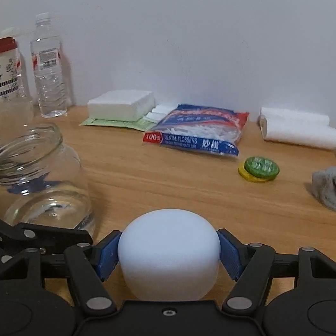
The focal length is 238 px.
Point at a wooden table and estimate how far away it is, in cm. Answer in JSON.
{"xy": [172, 182], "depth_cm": 24.0}
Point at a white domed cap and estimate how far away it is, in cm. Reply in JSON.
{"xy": [169, 252], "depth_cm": 11.1}
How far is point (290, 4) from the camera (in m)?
0.26
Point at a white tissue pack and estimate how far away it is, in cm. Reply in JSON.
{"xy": [121, 105], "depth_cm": 35.5}
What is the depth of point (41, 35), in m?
0.34
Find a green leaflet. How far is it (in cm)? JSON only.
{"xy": [114, 122], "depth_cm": 36.8}
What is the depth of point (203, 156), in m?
0.28
